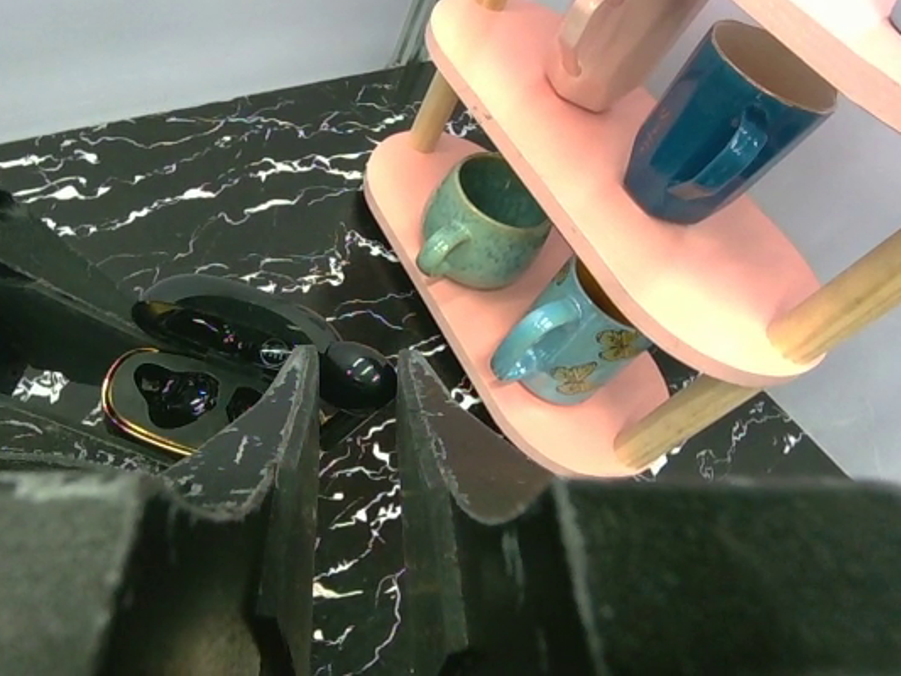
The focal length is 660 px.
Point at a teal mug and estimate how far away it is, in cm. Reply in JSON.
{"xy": [485, 227], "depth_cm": 51.9}
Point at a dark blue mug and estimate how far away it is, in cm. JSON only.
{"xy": [744, 100], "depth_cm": 36.1}
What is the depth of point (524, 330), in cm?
45.7
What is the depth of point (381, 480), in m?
0.485
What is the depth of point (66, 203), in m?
0.554
